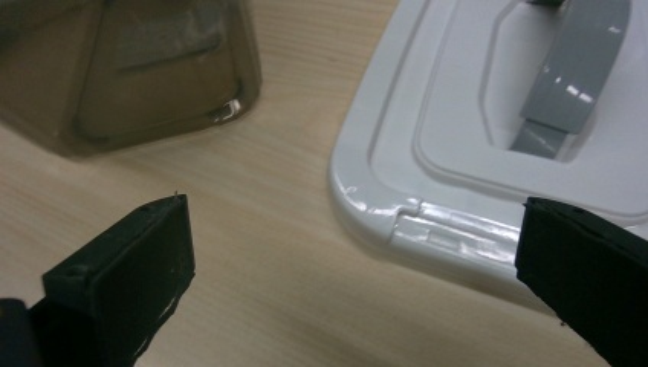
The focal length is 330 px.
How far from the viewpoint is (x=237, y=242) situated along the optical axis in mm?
150

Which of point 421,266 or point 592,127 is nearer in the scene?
point 421,266

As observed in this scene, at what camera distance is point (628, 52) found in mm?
183

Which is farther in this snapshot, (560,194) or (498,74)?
(498,74)

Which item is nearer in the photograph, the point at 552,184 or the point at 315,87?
the point at 552,184

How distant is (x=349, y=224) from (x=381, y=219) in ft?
0.053

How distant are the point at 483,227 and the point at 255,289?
9.6 cm

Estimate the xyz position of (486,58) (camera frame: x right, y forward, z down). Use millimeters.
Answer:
(91, 183, -70)

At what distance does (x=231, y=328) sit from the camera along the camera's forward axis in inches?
5.14

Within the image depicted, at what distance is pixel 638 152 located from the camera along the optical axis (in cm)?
14.7

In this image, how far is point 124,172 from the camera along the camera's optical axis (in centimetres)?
17.6

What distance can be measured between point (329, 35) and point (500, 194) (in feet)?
0.496

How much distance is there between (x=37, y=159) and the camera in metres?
0.187

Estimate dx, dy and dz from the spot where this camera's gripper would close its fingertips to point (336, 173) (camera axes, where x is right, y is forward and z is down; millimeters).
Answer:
(-3, 36, -13)

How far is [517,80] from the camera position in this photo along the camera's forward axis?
174 mm

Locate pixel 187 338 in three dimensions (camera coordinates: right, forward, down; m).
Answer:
(-0.053, 0.130, 0.061)

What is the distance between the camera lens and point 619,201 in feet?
0.436

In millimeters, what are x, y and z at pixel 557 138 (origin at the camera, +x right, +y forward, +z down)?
(100, 141, -20)

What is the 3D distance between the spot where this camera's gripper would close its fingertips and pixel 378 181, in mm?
36

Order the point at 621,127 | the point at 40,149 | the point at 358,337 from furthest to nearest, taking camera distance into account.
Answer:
1. the point at 40,149
2. the point at 621,127
3. the point at 358,337

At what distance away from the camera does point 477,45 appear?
0.189 metres

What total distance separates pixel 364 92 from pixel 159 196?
0.385ft

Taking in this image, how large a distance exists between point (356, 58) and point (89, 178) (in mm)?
168

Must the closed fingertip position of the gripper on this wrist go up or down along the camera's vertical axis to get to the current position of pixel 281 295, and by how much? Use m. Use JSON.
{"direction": "down", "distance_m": 0.037}

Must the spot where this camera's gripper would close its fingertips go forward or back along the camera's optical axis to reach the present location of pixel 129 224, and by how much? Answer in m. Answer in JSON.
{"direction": "back", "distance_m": 0.045}

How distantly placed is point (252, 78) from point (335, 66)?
51 mm

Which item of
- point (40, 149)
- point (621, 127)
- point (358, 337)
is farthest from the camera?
point (40, 149)
